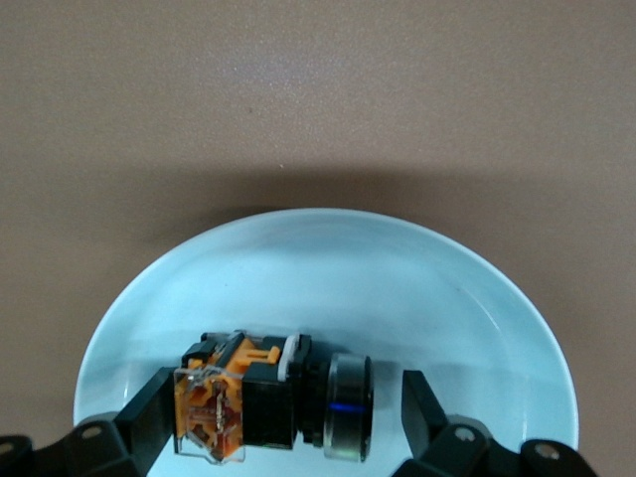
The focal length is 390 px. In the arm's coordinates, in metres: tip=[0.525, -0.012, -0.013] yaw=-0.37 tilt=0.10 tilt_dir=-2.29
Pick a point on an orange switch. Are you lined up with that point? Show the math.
Orange switch: pixel (234, 397)
Spot straight below the gripper: (295, 380)
Error right in the image: about -0.016 m
Error up in the image: about 0.016 m, after correcting for the viewing angle (in raw pixels, the point is below the landing spot)
Image right, in the arm's axes = (cos(yaw), sin(yaw)) = (cos(-0.37), sin(-0.37)) = (0.932, -0.362)
Image up, in the arm's axes = (-sin(yaw), cos(yaw)) = (0.362, 0.932)
Move = error right * image right + error up * image up = -0.016 * (0.932, -0.362) + 0.016 * (0.362, 0.932) = (-0.009, 0.021) m
Goal = tip + move = (0.525, -0.012) + (-0.009, 0.021) = (0.516, 0.009) m
Length of the move = sqrt((-0.009)^2 + 0.021^2) = 0.023 m
Lined up (within 0.02 m)? 0.023 >= 0.02, so no
